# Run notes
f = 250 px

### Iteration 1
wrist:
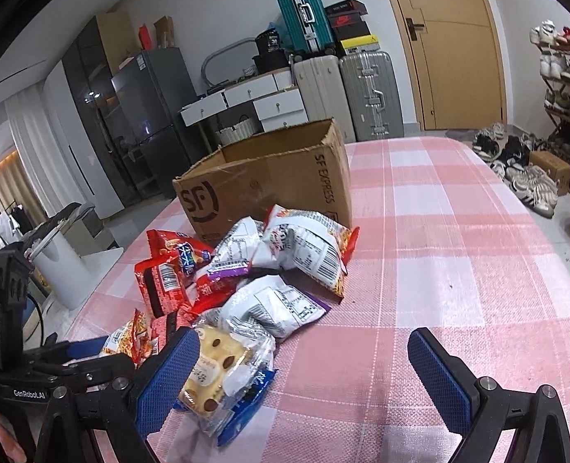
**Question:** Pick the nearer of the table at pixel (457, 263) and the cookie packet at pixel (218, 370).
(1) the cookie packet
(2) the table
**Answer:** 1


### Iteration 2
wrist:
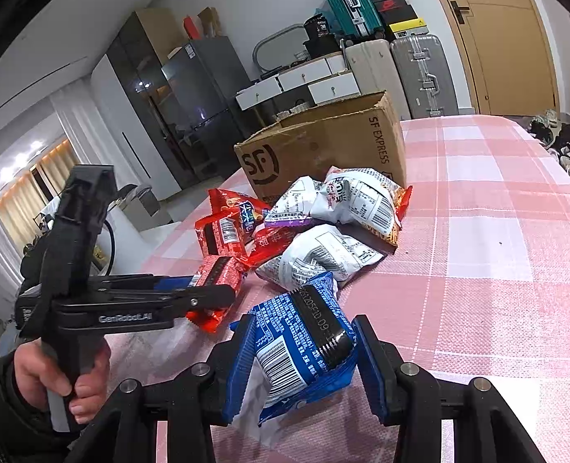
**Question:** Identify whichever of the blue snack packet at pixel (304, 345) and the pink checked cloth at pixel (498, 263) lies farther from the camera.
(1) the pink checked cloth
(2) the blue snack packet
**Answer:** 1

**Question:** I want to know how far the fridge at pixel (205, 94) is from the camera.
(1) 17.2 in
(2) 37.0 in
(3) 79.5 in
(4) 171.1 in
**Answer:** 3


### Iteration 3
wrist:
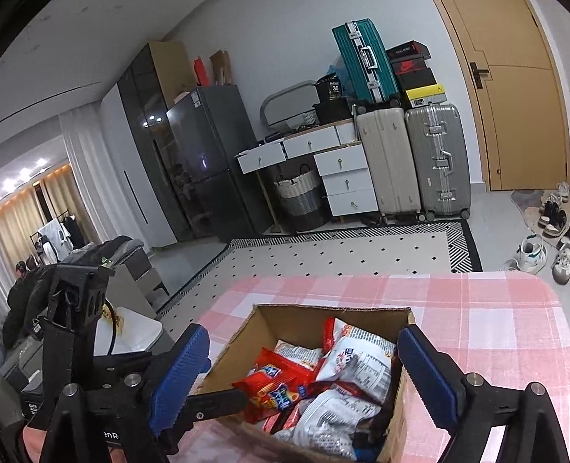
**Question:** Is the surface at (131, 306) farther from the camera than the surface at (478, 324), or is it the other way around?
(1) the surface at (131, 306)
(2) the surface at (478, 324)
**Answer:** 1

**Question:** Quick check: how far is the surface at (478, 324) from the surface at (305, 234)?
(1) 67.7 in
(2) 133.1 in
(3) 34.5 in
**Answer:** 1

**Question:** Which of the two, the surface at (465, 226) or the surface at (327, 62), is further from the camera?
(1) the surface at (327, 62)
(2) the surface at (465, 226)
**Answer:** 1

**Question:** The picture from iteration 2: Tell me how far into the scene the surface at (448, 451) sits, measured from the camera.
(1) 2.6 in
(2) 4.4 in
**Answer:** 1

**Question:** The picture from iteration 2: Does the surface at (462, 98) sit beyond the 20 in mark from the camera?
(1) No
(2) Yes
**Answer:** 2

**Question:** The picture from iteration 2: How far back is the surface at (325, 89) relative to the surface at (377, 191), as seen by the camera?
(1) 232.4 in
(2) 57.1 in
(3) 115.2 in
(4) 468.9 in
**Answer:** 2

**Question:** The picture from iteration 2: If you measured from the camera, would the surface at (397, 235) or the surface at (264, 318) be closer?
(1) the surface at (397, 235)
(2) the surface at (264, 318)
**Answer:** 2

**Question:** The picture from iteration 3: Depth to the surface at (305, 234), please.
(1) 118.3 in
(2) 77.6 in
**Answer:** 2

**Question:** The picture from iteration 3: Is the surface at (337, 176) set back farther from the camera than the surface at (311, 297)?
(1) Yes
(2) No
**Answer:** 1

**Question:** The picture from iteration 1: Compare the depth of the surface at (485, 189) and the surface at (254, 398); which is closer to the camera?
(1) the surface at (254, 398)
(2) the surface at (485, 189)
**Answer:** 1

